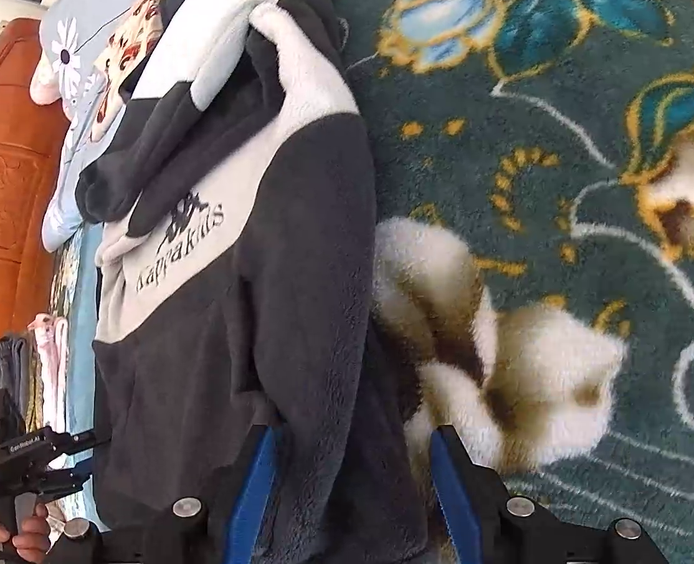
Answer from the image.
Q1. how far is the floral teal blanket at (632, 295) from the point at (335, 222) in real life
(Unit: centimeters) Roughly is fine. Number only.
A1. 10

Q2. The point at (539, 481) closer than 16 cm to the lens?
A2. yes

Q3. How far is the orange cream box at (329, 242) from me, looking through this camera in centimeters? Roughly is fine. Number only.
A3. no orange cream box visible

